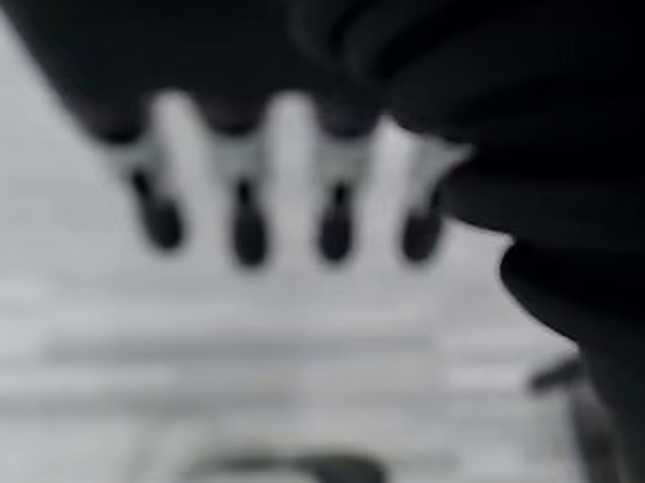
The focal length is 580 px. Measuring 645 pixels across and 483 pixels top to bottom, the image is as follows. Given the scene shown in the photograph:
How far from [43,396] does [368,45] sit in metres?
0.565

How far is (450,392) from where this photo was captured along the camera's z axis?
1.996 feet

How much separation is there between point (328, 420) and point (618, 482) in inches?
13.11

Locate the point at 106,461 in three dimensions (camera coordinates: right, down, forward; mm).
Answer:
(-206, 208, 525)

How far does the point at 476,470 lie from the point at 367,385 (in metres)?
0.148

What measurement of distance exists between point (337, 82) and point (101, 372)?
518 mm

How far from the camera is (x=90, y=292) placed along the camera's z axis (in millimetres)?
588

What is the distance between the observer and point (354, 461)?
0.559m

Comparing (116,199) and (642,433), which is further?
(116,199)

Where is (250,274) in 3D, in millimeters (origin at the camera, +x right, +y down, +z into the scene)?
(-77, 35, 622)

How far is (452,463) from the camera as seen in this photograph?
1.897 ft

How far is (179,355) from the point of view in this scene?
1.889 ft

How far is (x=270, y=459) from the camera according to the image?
0.547 metres

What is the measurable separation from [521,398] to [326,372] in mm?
221

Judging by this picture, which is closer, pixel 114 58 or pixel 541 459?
pixel 114 58

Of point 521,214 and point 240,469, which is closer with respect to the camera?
point 521,214

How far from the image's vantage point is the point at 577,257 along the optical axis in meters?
0.084

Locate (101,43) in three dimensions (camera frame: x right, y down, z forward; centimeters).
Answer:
(-3.5, -3.0, 9.9)

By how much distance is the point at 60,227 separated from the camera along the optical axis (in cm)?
61.1

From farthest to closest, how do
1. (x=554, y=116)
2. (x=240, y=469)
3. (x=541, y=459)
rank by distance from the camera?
(x=541, y=459) > (x=240, y=469) > (x=554, y=116)

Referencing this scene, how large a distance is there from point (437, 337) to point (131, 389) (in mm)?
327

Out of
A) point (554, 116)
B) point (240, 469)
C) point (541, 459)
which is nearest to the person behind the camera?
point (554, 116)

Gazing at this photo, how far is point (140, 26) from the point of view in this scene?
3.79 inches
